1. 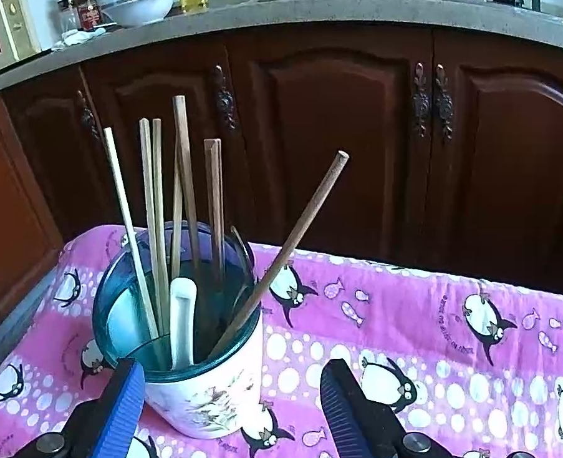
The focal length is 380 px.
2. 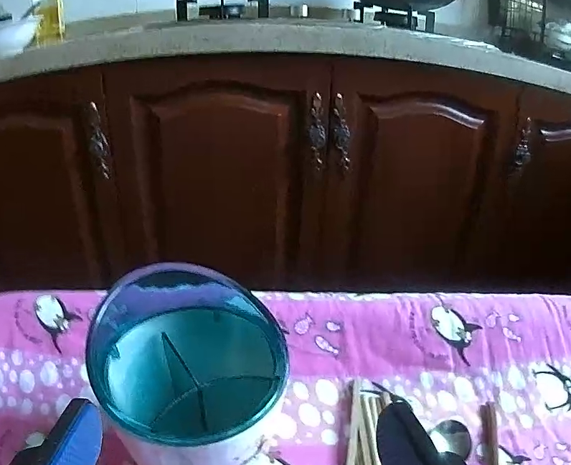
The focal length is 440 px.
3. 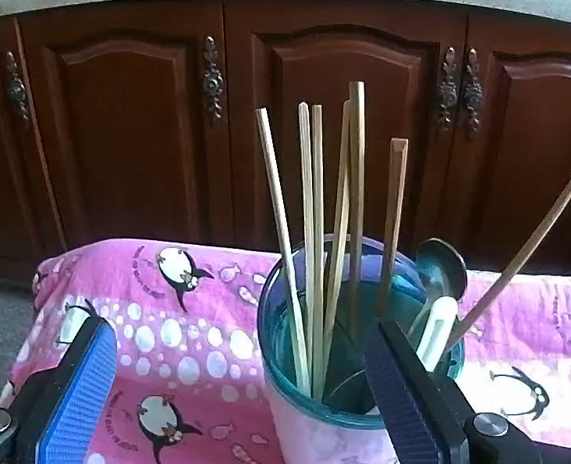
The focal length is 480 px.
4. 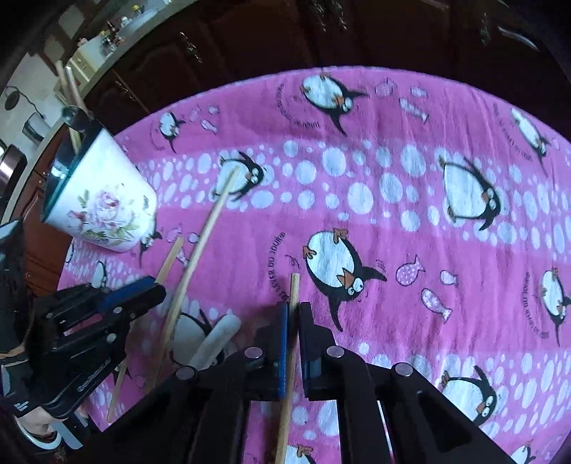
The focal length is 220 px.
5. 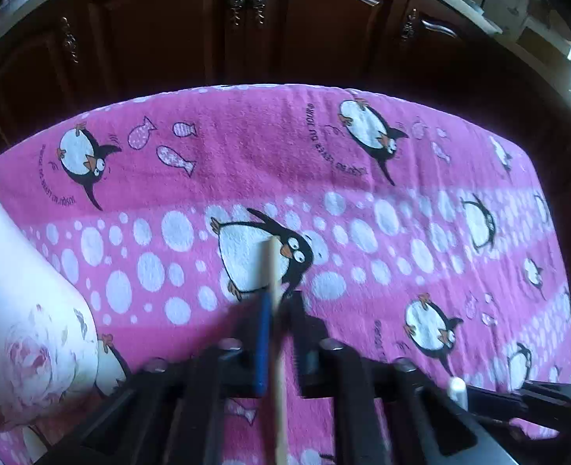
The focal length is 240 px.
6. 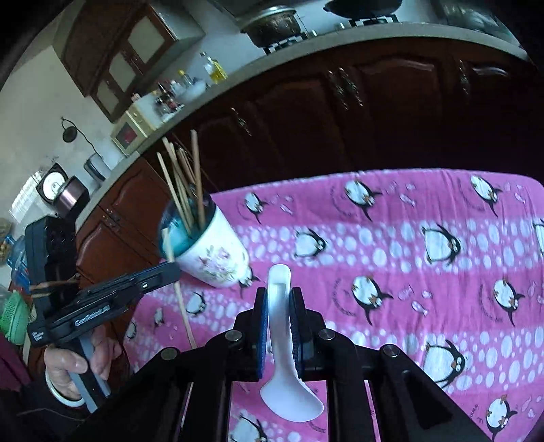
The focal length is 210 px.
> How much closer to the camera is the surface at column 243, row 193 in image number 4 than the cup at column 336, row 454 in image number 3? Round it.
0.07 m.
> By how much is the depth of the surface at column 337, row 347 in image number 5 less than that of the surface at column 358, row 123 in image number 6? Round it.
0.51 m.
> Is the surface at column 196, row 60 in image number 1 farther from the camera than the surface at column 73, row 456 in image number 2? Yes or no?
Yes.
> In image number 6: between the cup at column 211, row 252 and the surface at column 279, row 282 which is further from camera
The cup at column 211, row 252.
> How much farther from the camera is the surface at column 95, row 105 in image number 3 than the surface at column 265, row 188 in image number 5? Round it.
0.68 m.
